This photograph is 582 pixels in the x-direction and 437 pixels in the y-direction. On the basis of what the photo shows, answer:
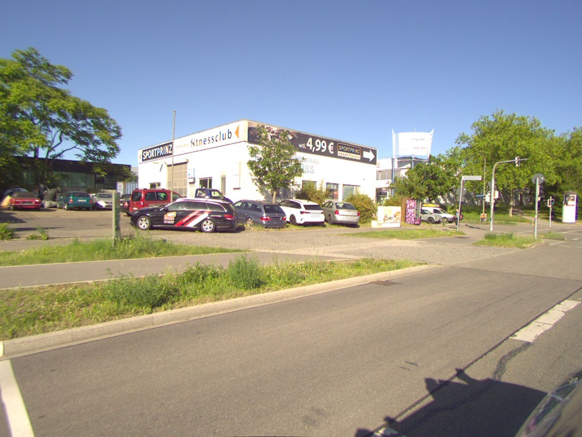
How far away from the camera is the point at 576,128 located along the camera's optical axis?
58.2 metres

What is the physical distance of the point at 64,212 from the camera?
23227 mm

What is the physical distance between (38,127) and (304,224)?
91.9 feet

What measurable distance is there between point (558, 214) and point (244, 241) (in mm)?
57864

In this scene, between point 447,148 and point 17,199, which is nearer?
point 17,199

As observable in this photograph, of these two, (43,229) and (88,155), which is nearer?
(43,229)

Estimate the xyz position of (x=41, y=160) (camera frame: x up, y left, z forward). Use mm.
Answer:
(6308, 28482, 39482)

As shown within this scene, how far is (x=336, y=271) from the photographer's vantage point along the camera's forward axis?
329 inches

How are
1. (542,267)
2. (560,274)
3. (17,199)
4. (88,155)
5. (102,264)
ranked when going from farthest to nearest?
(88,155), (17,199), (542,267), (560,274), (102,264)

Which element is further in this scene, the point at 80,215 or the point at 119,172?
the point at 119,172

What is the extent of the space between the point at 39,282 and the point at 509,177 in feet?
189

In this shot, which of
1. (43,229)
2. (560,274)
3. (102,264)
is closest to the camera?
(102,264)

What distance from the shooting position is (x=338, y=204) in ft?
74.5

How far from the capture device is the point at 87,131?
120ft

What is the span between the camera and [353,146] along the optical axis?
100.0 feet

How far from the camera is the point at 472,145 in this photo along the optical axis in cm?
6687

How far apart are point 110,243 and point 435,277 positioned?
8165 millimetres

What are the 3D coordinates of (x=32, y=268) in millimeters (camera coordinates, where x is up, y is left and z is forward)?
(-963, 5152, 6904)

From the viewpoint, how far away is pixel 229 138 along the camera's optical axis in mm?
23941

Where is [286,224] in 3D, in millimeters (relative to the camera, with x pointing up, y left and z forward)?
(-289, 252, 18924)

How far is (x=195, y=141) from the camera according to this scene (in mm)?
27195

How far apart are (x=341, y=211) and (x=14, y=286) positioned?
1806 centimetres

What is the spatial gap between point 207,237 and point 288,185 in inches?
522
